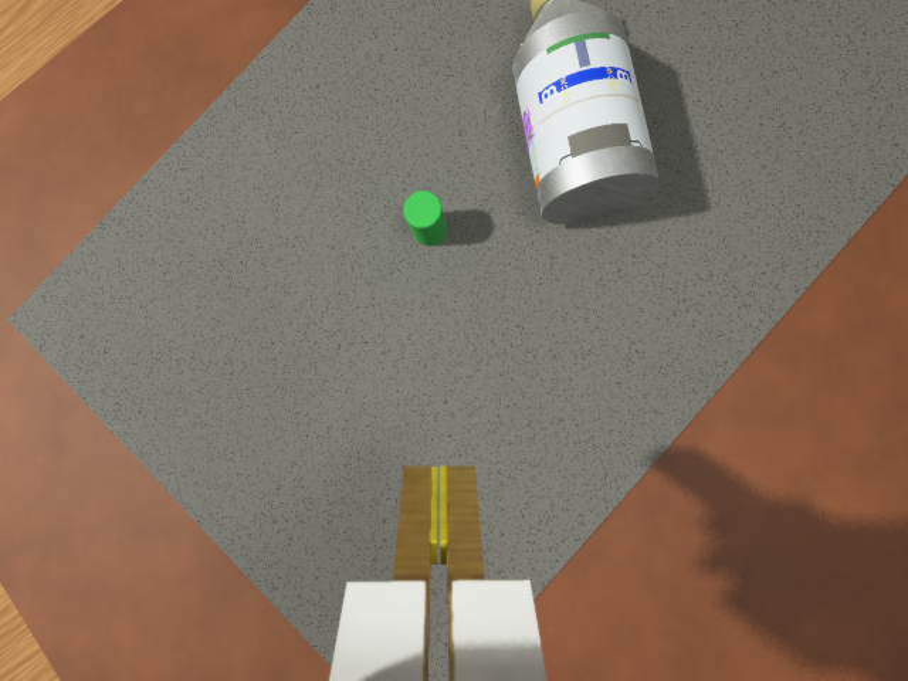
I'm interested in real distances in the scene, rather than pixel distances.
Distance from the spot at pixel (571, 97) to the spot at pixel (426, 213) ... 0.097 meters
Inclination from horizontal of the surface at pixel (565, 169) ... 39°
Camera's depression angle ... 82°
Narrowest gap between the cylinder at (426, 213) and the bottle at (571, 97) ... 0.055 meters
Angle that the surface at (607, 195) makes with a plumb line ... 0°
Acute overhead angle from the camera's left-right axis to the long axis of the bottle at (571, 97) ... 81°
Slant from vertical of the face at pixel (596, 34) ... 76°
